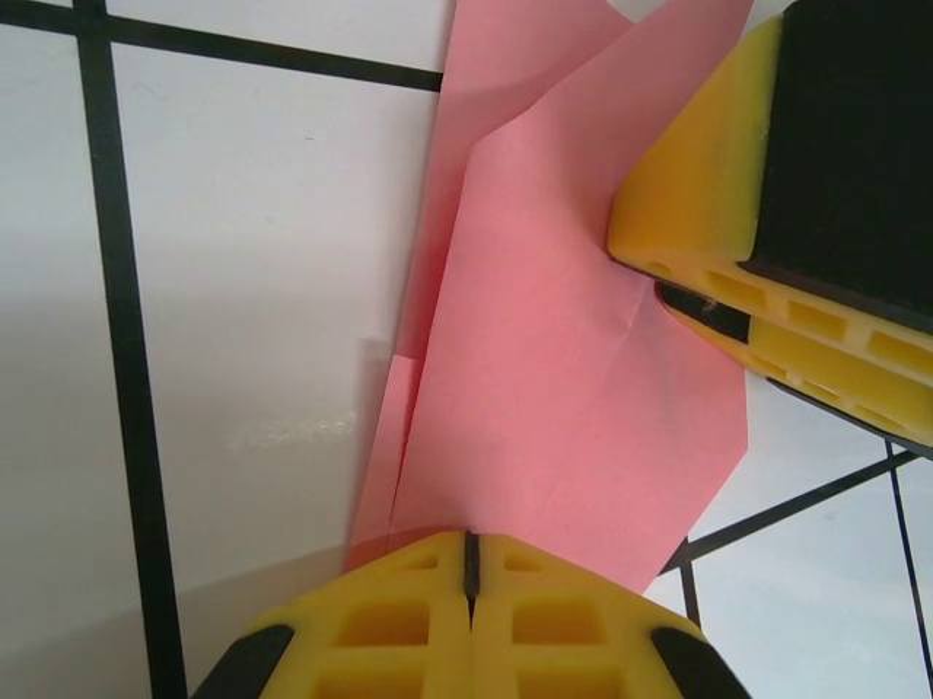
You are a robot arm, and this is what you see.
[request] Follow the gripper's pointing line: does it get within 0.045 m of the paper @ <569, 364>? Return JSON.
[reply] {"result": true}
